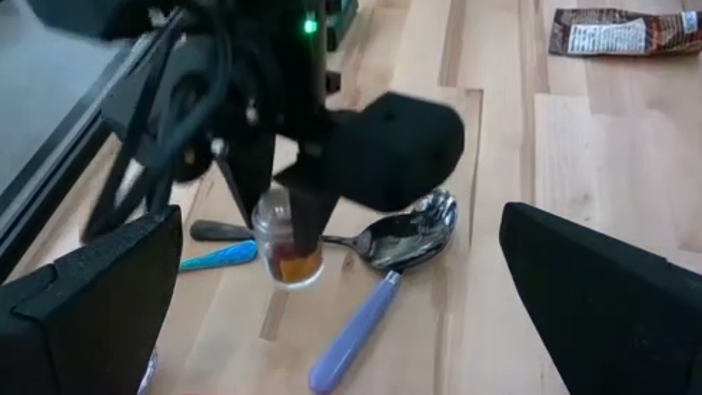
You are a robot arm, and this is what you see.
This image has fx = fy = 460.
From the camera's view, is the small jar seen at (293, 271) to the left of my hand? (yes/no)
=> Yes
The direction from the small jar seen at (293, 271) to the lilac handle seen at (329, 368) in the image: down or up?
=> Down
